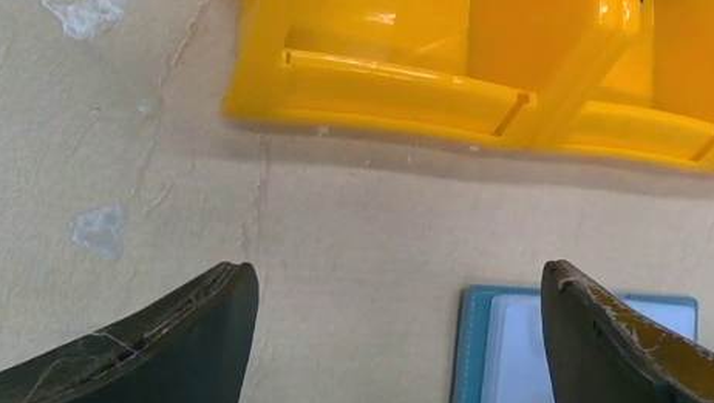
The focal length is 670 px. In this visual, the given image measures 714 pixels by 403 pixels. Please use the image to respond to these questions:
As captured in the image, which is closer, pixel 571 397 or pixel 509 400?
pixel 571 397

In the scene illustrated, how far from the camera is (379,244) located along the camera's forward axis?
0.265m

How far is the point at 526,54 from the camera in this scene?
0.245m

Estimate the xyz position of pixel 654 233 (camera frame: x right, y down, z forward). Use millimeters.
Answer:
(157, 17, 336)

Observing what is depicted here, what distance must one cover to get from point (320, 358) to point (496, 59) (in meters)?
0.135

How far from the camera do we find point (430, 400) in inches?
10.81

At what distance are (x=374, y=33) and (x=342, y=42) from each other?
1.5cm

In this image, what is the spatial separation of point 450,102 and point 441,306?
0.091 meters

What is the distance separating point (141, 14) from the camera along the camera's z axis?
0.745 ft

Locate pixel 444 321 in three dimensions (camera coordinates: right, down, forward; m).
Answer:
(0.037, 0.050, 0.278)

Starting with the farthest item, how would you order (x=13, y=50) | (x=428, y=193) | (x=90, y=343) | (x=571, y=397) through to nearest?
(x=428, y=193) > (x=13, y=50) > (x=571, y=397) > (x=90, y=343)

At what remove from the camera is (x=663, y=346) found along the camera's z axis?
3.56 inches

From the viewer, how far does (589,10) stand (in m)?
0.216

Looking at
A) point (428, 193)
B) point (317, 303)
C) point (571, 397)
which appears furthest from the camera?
point (428, 193)

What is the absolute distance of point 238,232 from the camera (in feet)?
0.790

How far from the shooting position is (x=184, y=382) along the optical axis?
0.356ft

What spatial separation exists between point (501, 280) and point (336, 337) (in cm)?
8.1

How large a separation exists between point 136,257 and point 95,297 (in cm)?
1.7

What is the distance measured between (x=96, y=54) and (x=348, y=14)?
9.1 centimetres

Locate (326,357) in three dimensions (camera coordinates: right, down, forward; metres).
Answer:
(-0.010, 0.058, 0.255)

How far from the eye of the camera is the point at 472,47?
278mm

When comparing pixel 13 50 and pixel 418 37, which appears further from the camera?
pixel 418 37

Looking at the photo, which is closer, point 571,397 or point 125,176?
point 571,397
